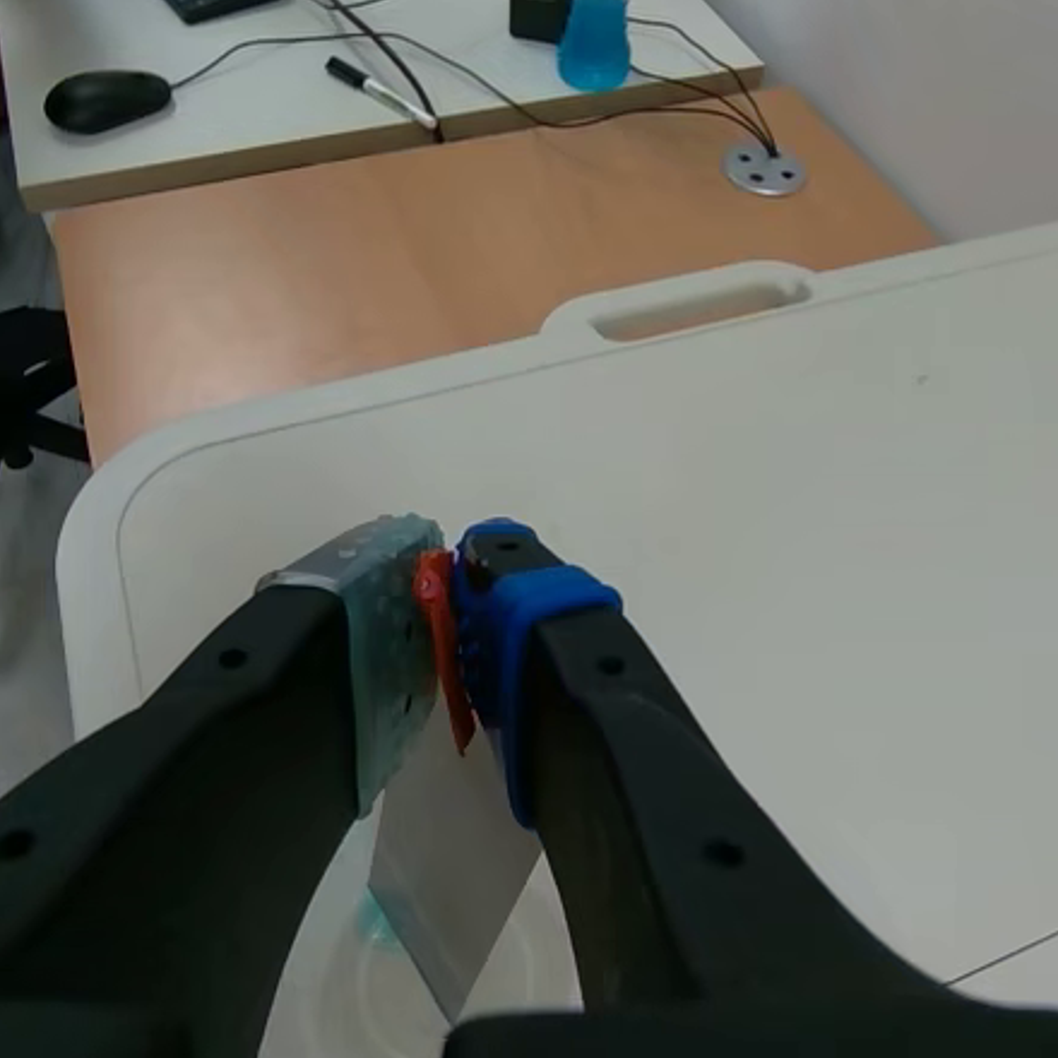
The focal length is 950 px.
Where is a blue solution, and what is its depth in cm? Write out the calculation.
Pixel: (592, 51)
Edge pixels: (566, 36), (626, 36)
Span in the image = 626 − 566 = 60 px
True span ≈ 5.4 cm
Depth = focal length × true span ÷ span in the image = 950 × 5.4 ÷ 60 = 85.5 cm
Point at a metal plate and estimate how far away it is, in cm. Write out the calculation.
Pixel: (763, 176)
Edge pixels: (726, 158), (803, 184)
Span in the image = √((803 − 726)² + (184 − 158)²) = 81 px
True span ≈ 7.1 cm
Depth = focal length × true span ÷ span in the image = 950 × 7.1 ÷ 81 = 83.3 cm
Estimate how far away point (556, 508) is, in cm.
34.0
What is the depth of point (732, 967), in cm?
5.6
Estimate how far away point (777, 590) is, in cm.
32.8
